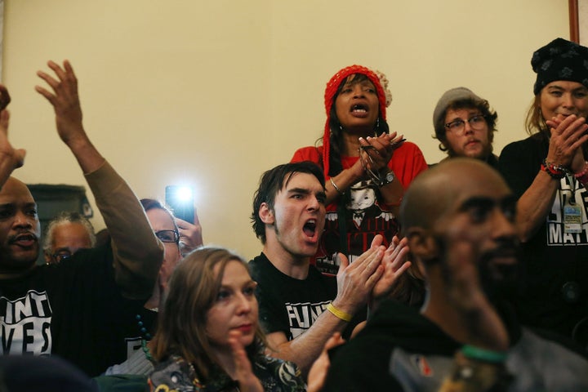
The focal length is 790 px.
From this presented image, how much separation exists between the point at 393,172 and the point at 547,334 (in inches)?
54.3

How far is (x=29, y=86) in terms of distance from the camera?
384cm

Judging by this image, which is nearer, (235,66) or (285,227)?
(285,227)

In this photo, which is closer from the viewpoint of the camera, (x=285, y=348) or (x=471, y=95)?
(x=285, y=348)

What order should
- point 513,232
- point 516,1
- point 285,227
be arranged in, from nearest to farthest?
1. point 513,232
2. point 285,227
3. point 516,1

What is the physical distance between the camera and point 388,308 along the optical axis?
1328 mm

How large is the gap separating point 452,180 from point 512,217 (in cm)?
11

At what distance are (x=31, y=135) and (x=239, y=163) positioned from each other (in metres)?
1.06

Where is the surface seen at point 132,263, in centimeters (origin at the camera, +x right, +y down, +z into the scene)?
(-42, 18, 207)

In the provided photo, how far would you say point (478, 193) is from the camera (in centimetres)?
117

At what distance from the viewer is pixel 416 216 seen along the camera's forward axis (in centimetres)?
123

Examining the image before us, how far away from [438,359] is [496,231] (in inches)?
8.4

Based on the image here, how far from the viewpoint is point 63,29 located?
3.92m

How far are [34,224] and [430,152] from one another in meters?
2.03

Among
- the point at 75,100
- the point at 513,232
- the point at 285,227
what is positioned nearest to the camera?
the point at 513,232

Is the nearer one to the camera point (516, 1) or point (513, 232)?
point (513, 232)

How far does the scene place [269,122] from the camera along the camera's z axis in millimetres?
4312

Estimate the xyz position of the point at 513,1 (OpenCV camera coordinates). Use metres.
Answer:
(1.02, -0.90, 3.67)

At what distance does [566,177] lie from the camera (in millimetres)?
2428

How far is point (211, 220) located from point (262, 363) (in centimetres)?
213

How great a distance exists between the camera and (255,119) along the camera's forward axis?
168 inches

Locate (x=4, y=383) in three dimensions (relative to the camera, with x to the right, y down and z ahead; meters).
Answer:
(-0.33, 0.21, 0.91)

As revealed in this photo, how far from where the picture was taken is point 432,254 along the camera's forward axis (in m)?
1.19
